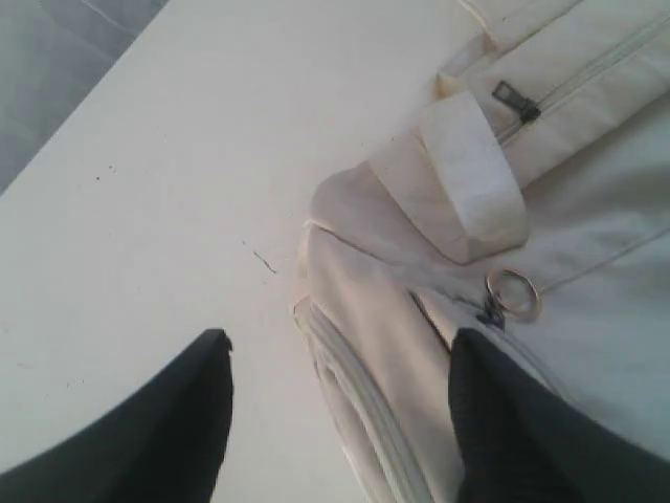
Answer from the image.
### How much left-right adjustment before the fingers are lined up with the bag located at (515, 194) (cm)?
Looks like 9.2 centimeters right.

### Along the gripper's pointing direction, would the bag located at (515, 194) lie beyond a 24 centimeters advance? True or false?
false

